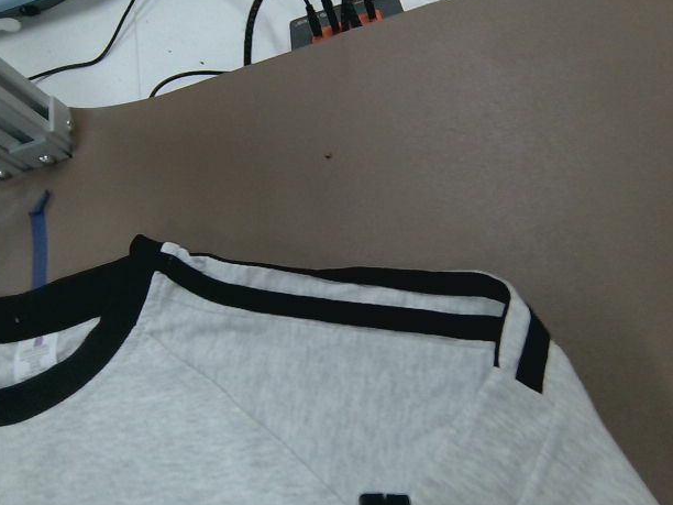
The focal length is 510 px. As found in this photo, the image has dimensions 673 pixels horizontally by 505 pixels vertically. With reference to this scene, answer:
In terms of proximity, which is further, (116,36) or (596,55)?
(116,36)

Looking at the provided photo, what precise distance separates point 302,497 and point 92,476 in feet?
0.361

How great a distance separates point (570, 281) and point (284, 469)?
0.515ft

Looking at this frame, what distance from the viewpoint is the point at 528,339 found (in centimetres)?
20.7

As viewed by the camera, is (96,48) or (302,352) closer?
(302,352)

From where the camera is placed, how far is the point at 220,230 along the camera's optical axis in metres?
0.286

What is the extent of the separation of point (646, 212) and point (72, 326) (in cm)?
30.2

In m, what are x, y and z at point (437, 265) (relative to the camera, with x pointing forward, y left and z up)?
(0.249, -0.049, -0.006)

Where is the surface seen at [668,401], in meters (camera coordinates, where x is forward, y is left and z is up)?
(0.209, -0.137, -0.062)

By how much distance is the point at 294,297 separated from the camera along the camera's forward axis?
10.02 inches

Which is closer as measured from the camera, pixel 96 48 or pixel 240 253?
pixel 240 253

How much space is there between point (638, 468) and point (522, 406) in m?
0.057

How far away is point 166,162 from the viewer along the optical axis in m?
0.310

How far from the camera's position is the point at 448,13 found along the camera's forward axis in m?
0.296

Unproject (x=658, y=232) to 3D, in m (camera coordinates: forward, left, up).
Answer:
(0.231, -0.147, 0.009)

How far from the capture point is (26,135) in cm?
30.1

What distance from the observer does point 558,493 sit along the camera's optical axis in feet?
0.616

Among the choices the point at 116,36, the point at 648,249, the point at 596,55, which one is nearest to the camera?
the point at 648,249

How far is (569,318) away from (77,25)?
1.788ft

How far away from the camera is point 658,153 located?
24.2 centimetres

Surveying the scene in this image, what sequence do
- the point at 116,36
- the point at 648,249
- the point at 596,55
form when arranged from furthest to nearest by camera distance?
the point at 116,36 → the point at 596,55 → the point at 648,249

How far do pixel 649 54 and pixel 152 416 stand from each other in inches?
12.38

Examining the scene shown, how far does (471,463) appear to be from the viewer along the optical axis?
197mm
